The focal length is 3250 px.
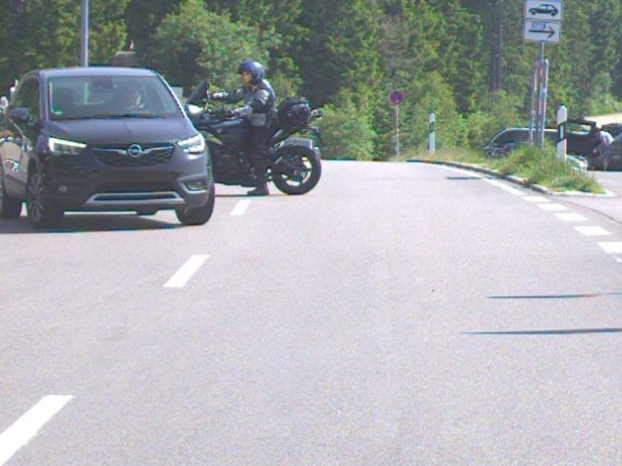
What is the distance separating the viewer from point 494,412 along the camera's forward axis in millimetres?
14519

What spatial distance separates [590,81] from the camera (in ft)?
147

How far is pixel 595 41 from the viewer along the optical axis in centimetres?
5028

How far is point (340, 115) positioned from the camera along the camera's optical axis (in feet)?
134

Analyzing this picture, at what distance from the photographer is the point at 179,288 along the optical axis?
2301 centimetres

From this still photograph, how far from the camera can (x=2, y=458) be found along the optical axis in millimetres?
12803

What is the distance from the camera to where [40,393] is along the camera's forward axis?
15622mm

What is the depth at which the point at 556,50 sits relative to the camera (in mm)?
50307

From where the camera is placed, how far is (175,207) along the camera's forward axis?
3207 cm

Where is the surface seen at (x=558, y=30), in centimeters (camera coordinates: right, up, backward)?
(384, 312, -5041)
